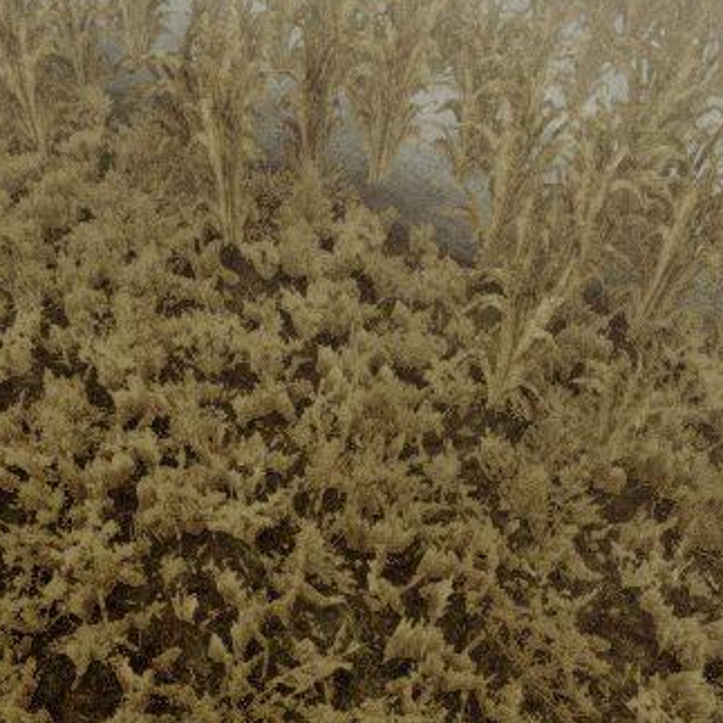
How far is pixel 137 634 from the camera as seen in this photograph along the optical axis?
15.3 feet

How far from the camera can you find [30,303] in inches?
237

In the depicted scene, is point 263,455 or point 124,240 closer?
point 263,455

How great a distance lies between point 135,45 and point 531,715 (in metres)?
7.95

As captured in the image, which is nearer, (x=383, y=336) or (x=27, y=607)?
(x=27, y=607)

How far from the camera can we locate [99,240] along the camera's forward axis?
233 inches

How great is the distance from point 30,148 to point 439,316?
15.9ft

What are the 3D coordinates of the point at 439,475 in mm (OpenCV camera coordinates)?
(496, 730, 5318)

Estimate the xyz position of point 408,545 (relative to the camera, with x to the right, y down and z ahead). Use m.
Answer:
(0.26, 1.15, 5.16)

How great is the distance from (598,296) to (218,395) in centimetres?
349

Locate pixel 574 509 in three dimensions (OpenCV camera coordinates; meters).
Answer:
(1.41, 0.94, 5.48)

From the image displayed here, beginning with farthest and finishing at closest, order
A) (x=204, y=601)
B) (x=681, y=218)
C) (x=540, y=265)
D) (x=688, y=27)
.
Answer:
(x=688, y=27) > (x=540, y=265) > (x=681, y=218) > (x=204, y=601)

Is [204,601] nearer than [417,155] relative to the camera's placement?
Yes

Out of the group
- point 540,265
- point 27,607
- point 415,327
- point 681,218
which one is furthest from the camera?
point 540,265

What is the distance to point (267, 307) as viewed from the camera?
6.00 metres

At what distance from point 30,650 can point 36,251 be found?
11.0ft

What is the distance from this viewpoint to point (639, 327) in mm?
6014

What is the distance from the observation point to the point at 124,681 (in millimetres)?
4371

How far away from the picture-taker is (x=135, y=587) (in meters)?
4.81

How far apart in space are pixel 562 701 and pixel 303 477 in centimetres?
191

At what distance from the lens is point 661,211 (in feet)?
20.8

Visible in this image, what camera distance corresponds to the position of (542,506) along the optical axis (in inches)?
198

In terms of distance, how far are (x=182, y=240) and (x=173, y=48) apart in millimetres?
4034
